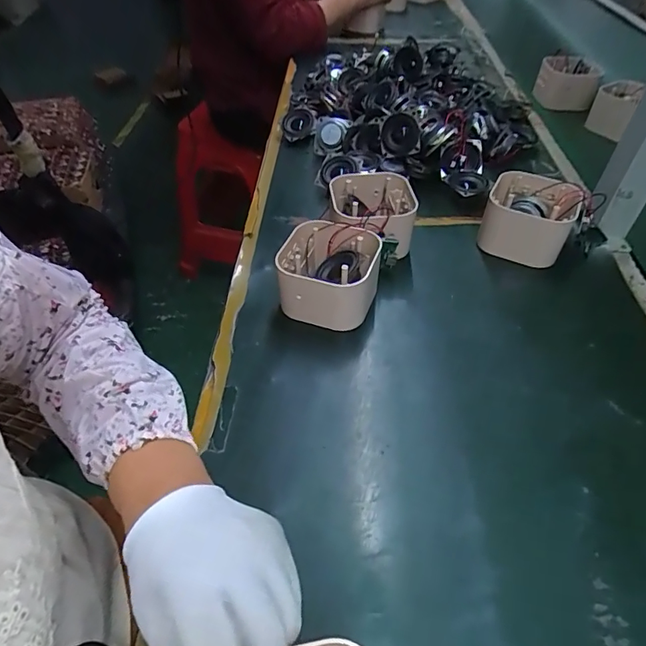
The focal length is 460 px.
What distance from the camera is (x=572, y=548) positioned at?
1.016ft

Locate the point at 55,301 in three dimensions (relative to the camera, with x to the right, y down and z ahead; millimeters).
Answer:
(-193, -16, 333)

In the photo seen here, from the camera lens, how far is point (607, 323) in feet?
1.477

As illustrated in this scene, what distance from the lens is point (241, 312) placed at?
1.514 ft

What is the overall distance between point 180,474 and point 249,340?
0.158 m

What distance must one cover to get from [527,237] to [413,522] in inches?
12.32

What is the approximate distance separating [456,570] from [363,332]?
0.213 meters

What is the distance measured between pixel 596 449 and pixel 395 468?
0.155 metres

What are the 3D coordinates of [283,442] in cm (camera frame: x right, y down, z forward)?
(-3.1, 9.4, 36.7)

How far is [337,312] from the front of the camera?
16.84 inches

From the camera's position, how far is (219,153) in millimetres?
1281

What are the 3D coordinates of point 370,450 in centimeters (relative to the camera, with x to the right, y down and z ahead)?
(3.7, 9.9, 36.0)

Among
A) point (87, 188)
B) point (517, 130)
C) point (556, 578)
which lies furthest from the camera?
point (87, 188)

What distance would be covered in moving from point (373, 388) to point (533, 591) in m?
0.177

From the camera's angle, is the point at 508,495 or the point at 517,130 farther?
the point at 517,130

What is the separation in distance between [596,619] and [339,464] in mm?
184

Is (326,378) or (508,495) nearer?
(508,495)

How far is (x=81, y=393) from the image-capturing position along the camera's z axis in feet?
1.099

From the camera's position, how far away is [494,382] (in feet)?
1.329

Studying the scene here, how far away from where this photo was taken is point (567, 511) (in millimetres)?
326

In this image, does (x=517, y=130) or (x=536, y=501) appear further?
(x=517, y=130)

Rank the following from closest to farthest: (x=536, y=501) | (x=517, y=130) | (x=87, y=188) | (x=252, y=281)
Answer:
1. (x=536, y=501)
2. (x=252, y=281)
3. (x=517, y=130)
4. (x=87, y=188)

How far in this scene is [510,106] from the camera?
78.0 cm
